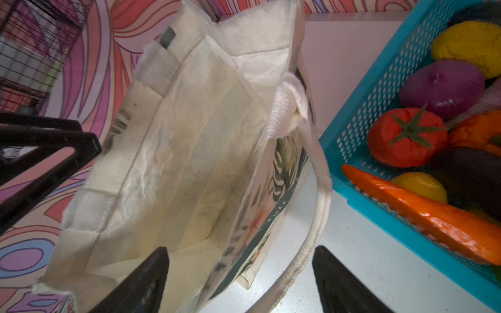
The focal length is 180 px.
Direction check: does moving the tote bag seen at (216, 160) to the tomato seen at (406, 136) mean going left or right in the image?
right

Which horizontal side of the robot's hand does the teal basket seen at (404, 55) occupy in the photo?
right

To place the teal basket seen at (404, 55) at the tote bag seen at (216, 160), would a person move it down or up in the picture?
down

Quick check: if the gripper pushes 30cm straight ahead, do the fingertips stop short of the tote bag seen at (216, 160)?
Nope.

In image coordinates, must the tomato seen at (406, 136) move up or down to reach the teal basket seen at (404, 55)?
up

